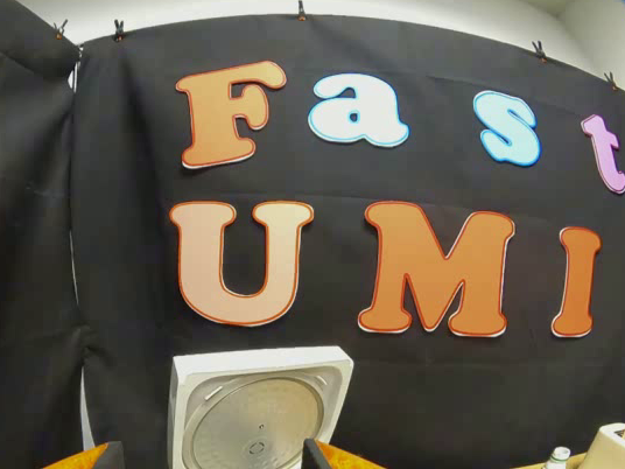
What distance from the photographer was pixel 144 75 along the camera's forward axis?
0.830 m

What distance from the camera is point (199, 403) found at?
29.1 centimetres

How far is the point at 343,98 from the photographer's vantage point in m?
0.818

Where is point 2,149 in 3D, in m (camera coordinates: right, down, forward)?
(-0.602, -0.236, 0.555)

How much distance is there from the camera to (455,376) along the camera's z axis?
734 mm

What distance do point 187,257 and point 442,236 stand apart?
0.550 metres

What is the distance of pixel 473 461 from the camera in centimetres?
70.9

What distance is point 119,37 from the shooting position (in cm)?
84.3

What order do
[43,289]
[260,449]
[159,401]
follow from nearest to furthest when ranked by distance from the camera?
1. [260,449]
2. [43,289]
3. [159,401]

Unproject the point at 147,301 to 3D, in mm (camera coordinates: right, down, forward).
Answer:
(-380, 172, 789)

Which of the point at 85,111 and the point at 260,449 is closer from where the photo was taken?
the point at 260,449

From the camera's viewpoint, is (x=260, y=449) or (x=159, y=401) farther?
(x=159, y=401)

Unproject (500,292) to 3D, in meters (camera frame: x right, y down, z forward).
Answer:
(0.428, 0.120, 0.753)

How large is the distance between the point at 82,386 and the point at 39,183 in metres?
0.599

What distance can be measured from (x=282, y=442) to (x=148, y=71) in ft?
3.194

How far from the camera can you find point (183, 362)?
0.970 ft

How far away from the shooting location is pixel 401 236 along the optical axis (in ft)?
2.504

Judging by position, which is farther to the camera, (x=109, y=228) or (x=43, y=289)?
(x=109, y=228)

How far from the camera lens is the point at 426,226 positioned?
30.14 inches

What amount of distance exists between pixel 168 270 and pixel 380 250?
0.466m

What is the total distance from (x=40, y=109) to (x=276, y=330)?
822 mm

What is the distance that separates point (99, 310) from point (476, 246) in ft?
2.902

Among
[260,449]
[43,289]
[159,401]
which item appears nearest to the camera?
[260,449]
